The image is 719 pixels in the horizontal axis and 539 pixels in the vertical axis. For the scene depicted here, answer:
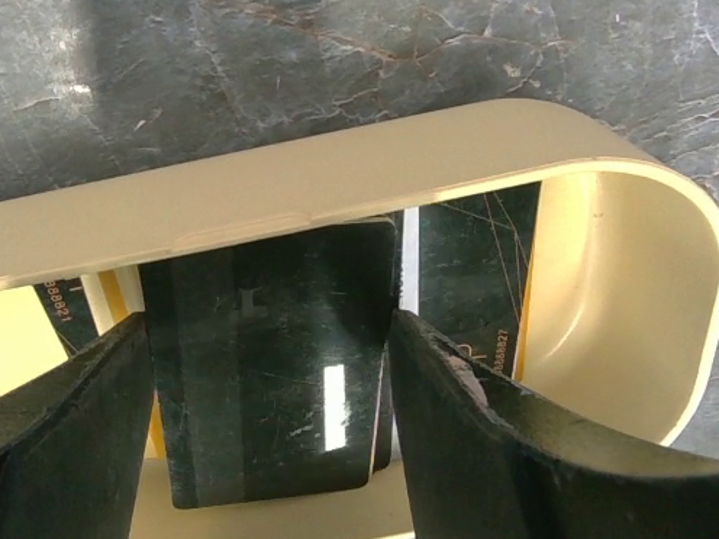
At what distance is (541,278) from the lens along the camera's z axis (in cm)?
18.1

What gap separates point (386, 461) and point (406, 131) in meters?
0.094

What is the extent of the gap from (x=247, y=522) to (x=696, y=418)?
16.1cm

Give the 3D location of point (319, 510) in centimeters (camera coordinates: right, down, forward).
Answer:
(-1.2, 6.6, 17.5)

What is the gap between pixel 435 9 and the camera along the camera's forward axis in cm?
13.7

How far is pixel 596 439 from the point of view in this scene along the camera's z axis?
0.259 feet

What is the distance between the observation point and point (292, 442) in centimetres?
16.4

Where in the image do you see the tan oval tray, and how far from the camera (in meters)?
(305, 181), 0.122 meters

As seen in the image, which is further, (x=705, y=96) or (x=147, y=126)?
(x=705, y=96)

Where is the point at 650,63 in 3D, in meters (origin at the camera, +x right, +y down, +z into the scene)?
(0.067, -0.049, 0.154)

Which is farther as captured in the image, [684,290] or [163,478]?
[163,478]

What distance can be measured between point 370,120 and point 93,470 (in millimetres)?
96

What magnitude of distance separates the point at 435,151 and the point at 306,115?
0.115ft

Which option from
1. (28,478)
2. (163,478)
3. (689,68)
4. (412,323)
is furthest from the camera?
(163,478)

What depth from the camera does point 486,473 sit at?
0.279 ft

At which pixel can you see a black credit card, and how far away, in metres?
(263, 371), 0.148 metres

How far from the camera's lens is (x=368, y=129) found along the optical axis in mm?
139

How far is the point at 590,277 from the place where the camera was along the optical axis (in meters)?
0.181

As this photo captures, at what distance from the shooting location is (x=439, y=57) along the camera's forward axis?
143mm
